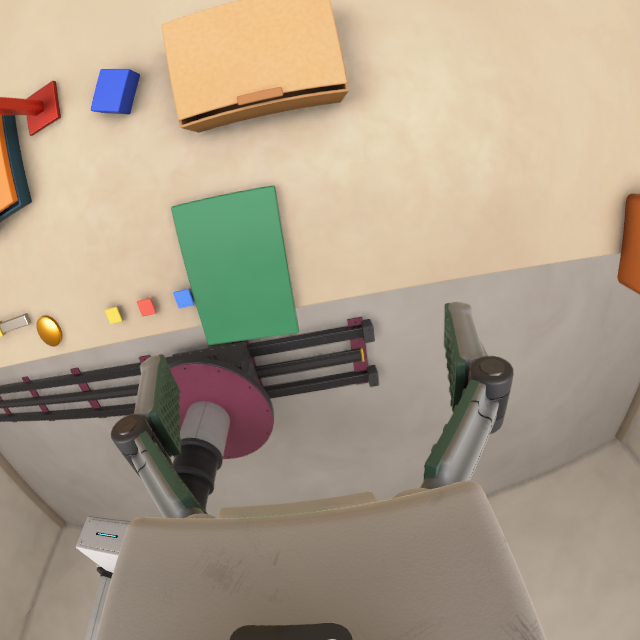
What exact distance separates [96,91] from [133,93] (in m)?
0.044

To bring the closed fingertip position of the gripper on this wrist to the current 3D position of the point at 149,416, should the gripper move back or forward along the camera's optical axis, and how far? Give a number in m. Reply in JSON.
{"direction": "back", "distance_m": 0.047}

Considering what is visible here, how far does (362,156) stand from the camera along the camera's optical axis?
325 millimetres

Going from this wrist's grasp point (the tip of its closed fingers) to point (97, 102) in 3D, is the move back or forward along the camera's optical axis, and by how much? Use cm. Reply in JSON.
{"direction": "forward", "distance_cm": 8.5}

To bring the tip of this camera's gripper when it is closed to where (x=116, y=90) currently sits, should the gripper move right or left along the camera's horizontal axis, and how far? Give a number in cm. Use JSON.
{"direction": "left", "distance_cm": 20.6}

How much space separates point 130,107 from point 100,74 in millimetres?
56

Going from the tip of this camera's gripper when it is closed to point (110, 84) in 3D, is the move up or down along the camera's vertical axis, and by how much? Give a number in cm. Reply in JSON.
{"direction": "up", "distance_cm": 26.3}

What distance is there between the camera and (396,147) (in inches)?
12.63

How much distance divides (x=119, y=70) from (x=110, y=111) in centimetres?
4.7

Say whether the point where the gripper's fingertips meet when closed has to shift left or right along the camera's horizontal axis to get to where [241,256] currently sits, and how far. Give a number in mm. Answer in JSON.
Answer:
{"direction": "left", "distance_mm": 81}

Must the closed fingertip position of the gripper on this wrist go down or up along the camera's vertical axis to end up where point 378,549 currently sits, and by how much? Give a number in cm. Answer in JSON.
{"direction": "down", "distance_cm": 2.4}

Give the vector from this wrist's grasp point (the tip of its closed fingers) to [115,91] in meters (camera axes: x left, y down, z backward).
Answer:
(0.207, -0.255, -0.084)

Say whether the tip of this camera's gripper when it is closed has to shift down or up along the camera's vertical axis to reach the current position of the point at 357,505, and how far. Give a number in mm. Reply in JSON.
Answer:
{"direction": "down", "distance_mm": 21}

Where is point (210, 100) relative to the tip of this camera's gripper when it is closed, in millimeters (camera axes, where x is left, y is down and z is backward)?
(88, -207, -77)

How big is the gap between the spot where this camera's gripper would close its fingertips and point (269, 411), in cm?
100.2

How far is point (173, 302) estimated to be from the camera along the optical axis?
388mm

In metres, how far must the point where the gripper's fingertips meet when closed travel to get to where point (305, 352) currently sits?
1.154

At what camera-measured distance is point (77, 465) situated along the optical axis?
1625mm

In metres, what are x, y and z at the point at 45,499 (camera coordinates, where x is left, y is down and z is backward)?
(2.416, 1.580, -1.885)

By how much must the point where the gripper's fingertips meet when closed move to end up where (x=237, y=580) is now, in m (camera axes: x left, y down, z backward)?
(0.006, 0.030, 0.114)
